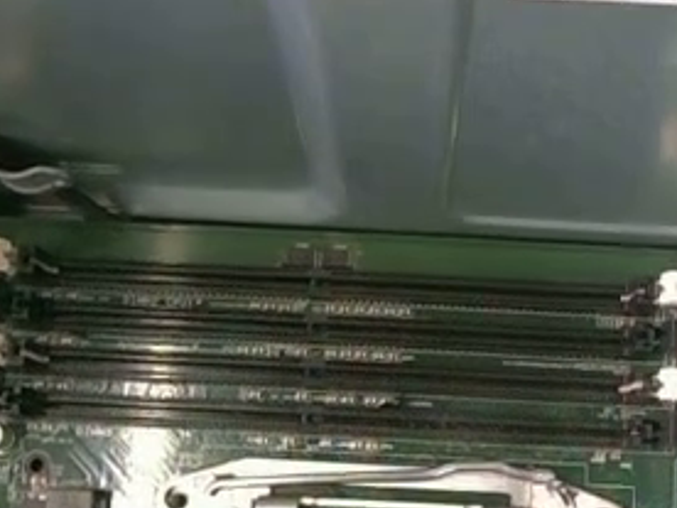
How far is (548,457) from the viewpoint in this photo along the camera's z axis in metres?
0.210

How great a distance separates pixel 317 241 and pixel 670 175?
0.264 feet

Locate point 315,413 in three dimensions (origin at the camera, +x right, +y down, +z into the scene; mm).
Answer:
(-5, 35, 213)

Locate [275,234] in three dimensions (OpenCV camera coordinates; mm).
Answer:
(-14, -4, 227)

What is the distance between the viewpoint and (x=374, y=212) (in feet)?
0.712

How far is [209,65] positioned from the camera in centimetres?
15.9

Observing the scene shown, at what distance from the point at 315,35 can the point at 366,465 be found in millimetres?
102

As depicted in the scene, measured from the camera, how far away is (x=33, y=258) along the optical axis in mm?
219

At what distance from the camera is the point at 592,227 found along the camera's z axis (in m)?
0.215

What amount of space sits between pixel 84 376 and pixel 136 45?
9.1 centimetres

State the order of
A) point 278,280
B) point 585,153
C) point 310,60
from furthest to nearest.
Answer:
point 278,280 → point 585,153 → point 310,60

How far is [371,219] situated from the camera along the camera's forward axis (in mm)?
221

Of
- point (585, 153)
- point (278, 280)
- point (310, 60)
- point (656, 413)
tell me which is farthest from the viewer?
point (278, 280)

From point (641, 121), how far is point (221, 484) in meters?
0.114

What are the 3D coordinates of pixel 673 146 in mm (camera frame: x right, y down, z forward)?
(58, -19, 169)

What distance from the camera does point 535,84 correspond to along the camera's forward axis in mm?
152

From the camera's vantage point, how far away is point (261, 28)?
0.145 m

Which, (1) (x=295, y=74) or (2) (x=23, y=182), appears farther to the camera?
(2) (x=23, y=182)

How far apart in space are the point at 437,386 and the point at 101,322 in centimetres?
7.7

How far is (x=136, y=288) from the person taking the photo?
0.737ft

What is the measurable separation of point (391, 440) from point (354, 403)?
0.012 metres

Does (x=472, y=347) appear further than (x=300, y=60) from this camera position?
Yes

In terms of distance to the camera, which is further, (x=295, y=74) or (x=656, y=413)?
(x=656, y=413)
